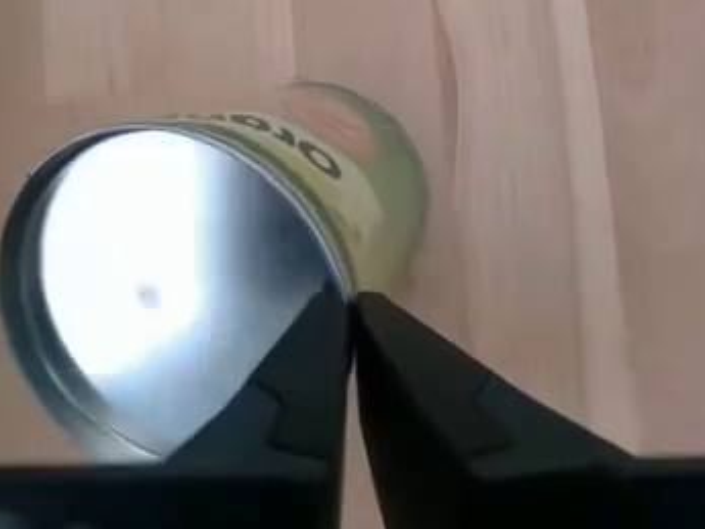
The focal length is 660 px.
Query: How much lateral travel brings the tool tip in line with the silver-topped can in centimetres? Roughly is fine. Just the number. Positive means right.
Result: -3
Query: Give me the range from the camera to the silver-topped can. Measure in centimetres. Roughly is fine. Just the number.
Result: 12
